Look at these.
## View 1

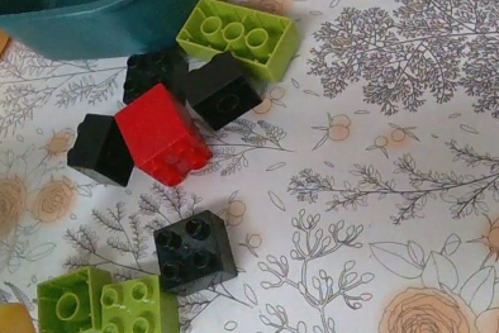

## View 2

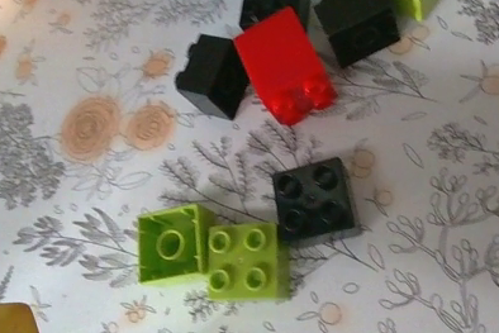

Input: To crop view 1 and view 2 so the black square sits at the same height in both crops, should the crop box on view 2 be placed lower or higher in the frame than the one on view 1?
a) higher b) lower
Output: b
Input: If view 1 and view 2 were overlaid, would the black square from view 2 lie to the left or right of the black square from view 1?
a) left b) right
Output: b
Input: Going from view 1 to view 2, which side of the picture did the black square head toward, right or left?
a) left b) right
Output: b
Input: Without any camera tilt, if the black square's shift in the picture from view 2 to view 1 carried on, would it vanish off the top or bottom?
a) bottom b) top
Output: b
